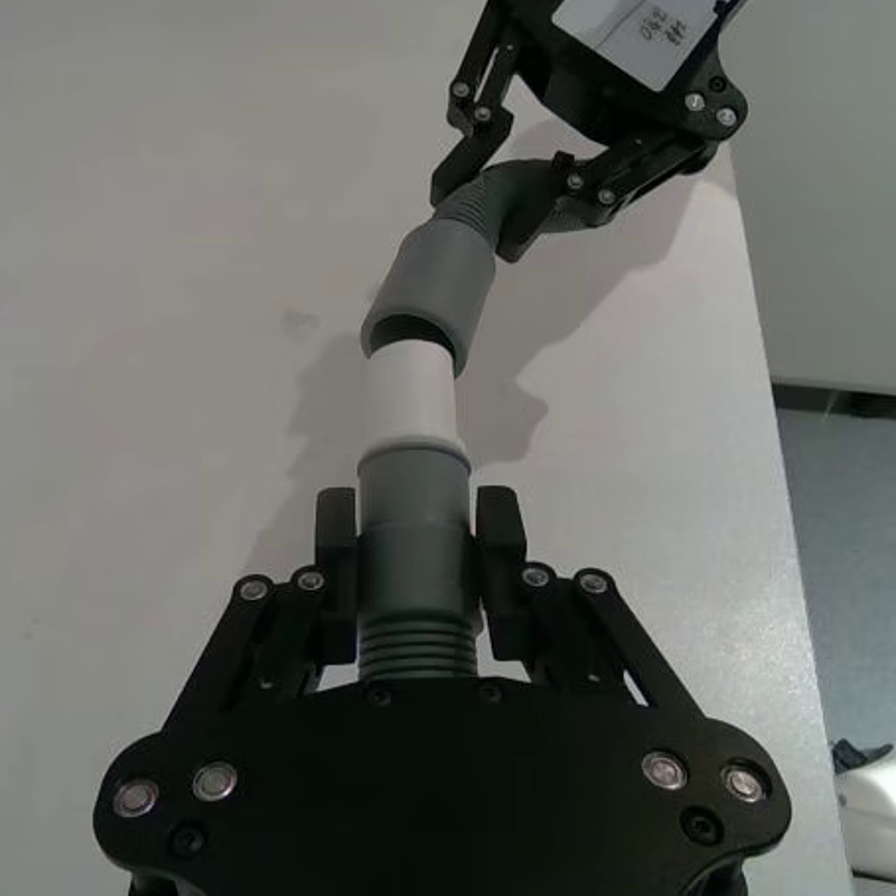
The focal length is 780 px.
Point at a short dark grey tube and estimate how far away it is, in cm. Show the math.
Pixel: (419, 604)
Opposite edges: (360, 564), (468, 564)
Span in the image = 468 - 360 = 108 px
Real span: about 2.2 cm
Distance = focal length * real span / span in the image = 780 * 2.2 / 108 = 15.9 cm
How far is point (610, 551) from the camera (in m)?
0.285
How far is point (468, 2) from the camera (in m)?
0.616
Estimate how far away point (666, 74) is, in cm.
22.8
